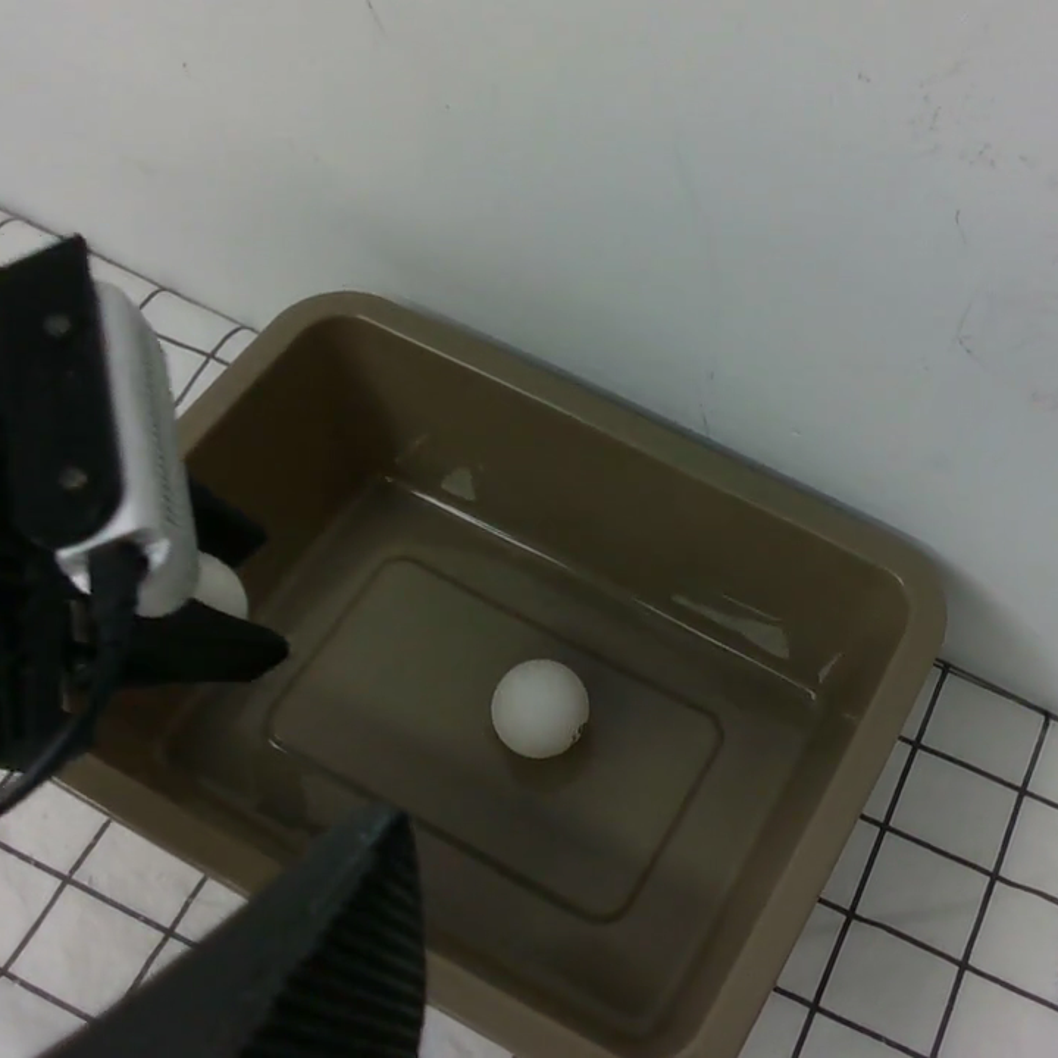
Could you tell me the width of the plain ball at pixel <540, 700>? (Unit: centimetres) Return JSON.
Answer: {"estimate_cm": 4.0}
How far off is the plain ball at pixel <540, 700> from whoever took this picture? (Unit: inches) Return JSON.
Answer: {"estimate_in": 21.6}
